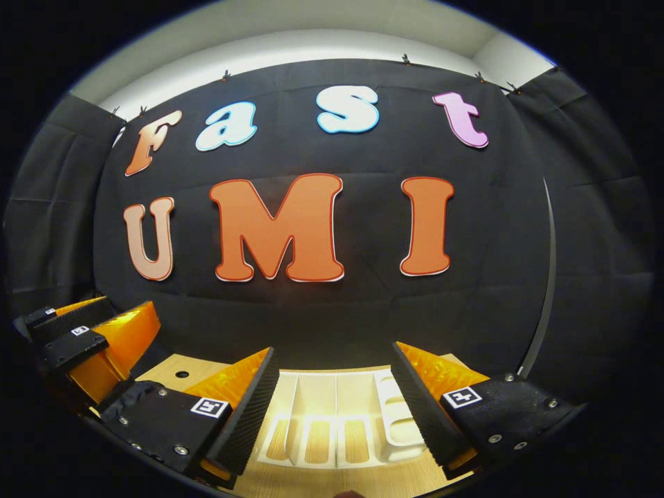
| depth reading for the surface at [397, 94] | 511 millimetres |
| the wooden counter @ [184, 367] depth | 568 millimetres |
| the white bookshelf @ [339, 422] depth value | 379 millimetres |
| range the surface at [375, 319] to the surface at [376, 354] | 154 millimetres |
